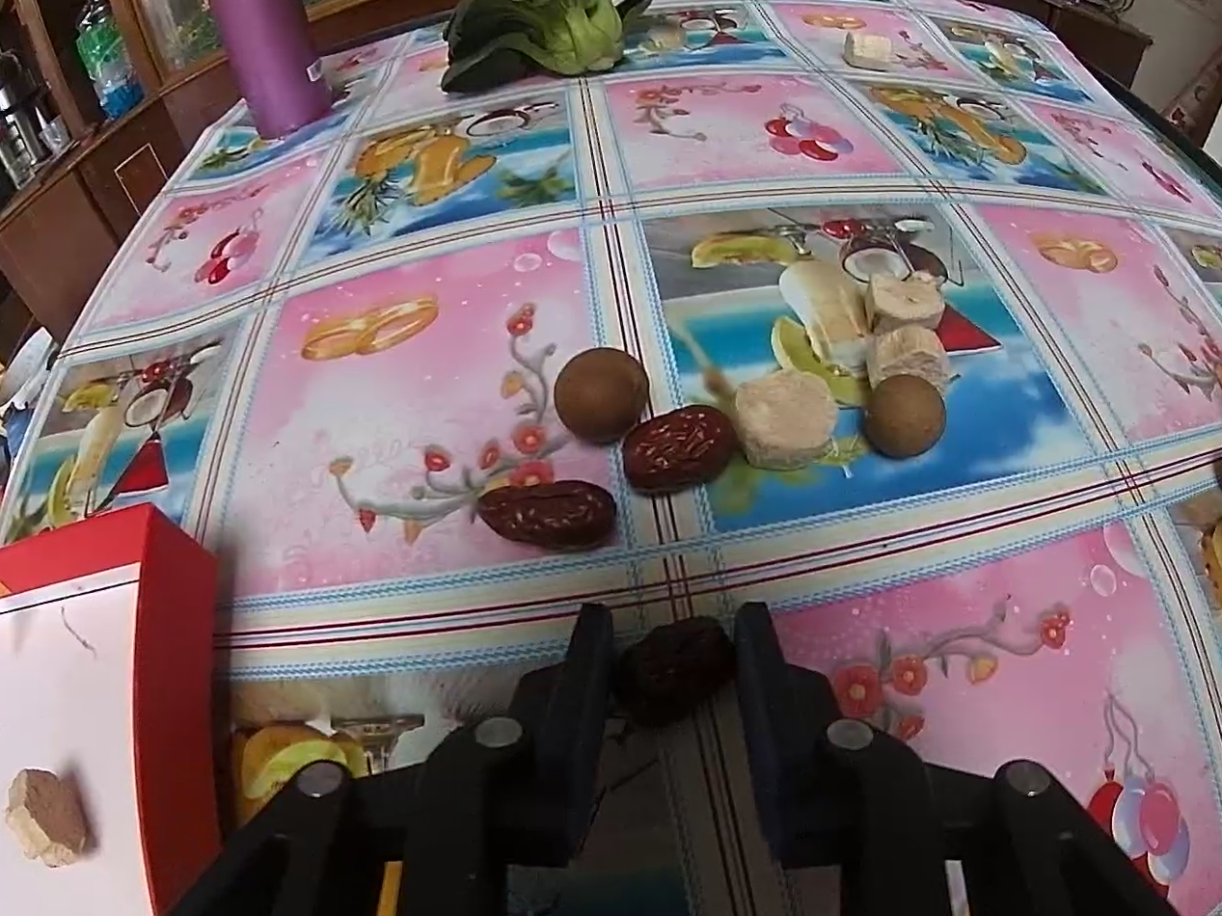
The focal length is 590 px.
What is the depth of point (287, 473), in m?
0.152
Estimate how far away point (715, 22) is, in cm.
34.1
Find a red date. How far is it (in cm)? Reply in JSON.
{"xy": [673, 671], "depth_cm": 11.4}
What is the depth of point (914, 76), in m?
0.306
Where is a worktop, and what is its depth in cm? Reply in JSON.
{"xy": [965, 631], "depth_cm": 12.5}
